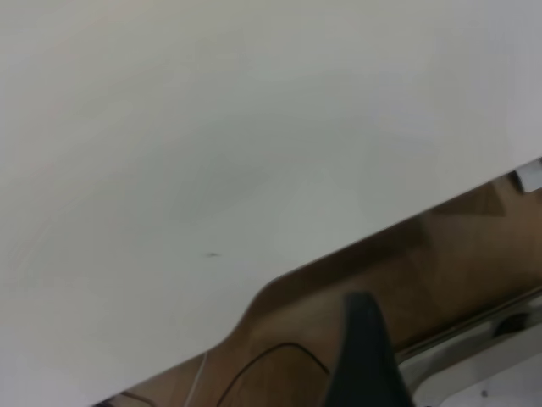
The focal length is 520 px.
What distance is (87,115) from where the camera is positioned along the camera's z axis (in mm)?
355

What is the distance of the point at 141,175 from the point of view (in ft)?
1.147

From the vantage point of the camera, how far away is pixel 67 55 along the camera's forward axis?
1.180ft

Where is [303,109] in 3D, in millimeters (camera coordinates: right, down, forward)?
(19, -70, 365)

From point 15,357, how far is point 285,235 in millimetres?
184

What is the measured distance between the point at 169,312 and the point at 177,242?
45 mm

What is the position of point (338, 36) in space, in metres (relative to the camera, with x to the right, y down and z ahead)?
(0.045, -0.126, 0.378)

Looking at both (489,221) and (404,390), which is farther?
(489,221)

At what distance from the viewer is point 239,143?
357 millimetres

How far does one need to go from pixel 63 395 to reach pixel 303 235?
179 mm

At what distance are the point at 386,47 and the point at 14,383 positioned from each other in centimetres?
33.1

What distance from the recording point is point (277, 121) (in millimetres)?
362

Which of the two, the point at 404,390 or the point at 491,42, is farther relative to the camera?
the point at 491,42

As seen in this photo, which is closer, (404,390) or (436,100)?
(404,390)

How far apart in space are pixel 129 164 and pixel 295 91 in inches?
4.95

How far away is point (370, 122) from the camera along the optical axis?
0.364 m

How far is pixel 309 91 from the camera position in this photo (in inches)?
14.47

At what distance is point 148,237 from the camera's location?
0.341 metres

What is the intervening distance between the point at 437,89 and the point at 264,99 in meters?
0.121

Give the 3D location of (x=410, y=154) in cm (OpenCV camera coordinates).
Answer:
(9.2, -3.8, 35.9)

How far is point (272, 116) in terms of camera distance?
363 mm
